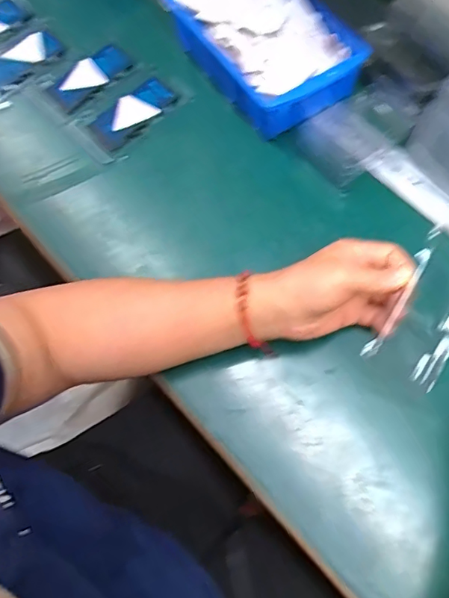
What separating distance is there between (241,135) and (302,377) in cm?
26.5

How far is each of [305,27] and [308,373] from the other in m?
0.356

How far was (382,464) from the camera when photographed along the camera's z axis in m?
0.419

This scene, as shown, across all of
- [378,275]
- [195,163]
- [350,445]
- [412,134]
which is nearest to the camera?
[378,275]

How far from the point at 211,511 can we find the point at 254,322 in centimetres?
28.4

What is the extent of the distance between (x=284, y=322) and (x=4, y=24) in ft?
1.669

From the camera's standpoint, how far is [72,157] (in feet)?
1.779

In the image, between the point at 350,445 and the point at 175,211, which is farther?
the point at 175,211

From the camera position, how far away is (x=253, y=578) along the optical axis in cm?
51.9

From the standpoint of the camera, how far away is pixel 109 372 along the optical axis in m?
0.432

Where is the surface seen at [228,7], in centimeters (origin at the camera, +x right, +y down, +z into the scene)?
(0.4, -31.2, 51.0)

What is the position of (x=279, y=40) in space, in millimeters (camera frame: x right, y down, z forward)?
(55, -263, 484)

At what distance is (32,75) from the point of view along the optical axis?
0.584 meters

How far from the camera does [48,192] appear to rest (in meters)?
0.534

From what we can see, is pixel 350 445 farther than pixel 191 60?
No

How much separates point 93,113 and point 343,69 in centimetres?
27.7

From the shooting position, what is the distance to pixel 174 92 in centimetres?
55.7

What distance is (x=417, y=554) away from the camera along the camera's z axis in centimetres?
38.9

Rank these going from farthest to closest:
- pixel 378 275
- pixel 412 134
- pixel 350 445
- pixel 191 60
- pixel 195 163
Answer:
pixel 191 60, pixel 195 163, pixel 412 134, pixel 350 445, pixel 378 275

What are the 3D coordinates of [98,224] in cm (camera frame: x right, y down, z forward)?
(-12.5, -7.7, 51.7)

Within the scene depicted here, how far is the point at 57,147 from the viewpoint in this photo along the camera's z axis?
21.56 inches

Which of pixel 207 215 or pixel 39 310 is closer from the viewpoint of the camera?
pixel 39 310

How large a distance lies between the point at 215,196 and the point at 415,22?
28.5 centimetres
